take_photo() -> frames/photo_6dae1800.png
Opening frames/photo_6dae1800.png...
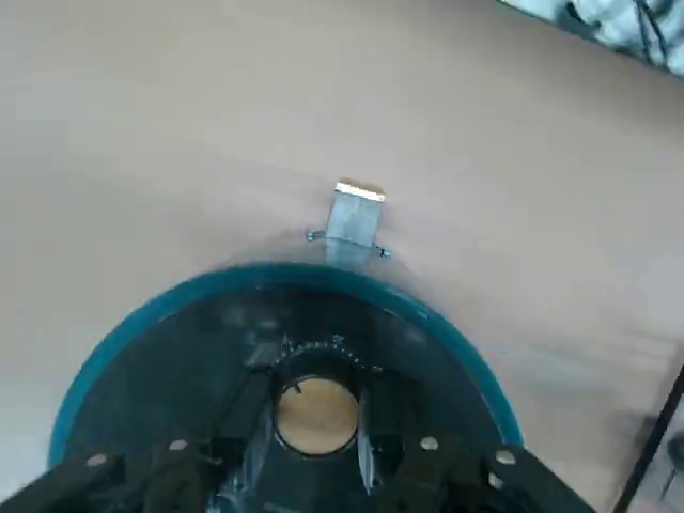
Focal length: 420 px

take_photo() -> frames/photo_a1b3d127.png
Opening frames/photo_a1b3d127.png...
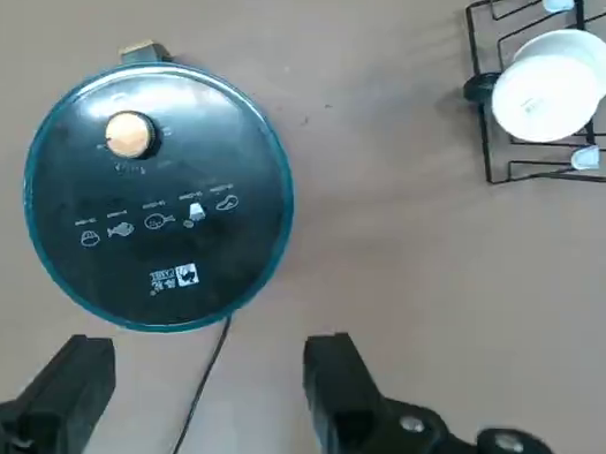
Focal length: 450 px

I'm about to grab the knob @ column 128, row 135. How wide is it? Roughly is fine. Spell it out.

Thirty-three millimetres.

